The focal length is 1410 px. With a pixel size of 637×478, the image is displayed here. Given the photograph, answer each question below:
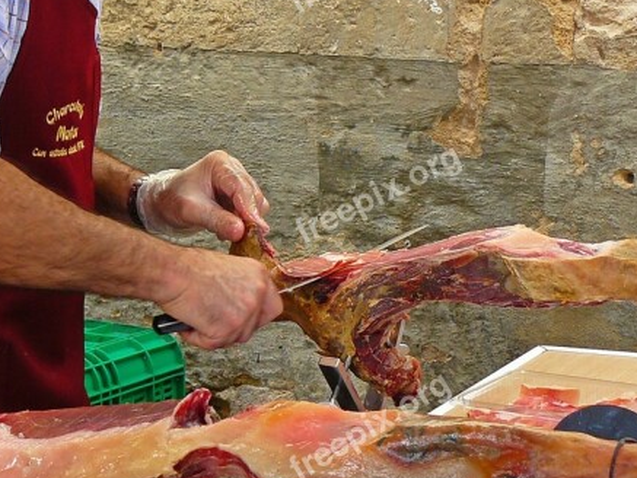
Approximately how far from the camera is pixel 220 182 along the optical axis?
2.86m

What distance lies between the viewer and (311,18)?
4.33 m

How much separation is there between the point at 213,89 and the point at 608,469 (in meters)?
2.92

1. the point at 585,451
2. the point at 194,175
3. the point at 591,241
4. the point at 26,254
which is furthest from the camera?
the point at 591,241

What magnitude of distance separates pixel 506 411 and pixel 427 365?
1.96 meters

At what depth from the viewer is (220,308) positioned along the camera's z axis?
8.09 feet

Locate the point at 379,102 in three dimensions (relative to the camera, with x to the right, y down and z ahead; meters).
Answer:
(0.19, -0.42, 4.30)

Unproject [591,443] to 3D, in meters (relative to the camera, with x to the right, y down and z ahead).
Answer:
(0.36, 0.27, 1.84)

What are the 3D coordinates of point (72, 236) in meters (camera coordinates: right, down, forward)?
(-0.42, 0.00, 2.41)

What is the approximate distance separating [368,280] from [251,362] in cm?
211

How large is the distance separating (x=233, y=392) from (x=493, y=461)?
291 centimetres

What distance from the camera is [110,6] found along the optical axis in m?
4.59

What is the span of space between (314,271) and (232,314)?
0.24 metres

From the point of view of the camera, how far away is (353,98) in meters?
4.33

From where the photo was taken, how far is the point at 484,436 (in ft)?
6.32

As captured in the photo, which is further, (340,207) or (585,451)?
(340,207)

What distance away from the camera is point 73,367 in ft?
9.51

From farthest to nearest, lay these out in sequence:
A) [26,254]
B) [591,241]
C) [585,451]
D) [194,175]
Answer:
[591,241] → [194,175] → [26,254] → [585,451]

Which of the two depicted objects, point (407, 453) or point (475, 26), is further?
point (475, 26)

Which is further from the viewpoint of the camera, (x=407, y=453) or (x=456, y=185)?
(x=456, y=185)

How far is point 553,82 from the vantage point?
4.08 metres

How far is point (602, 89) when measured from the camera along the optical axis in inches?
158

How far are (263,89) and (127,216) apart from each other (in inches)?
53.6
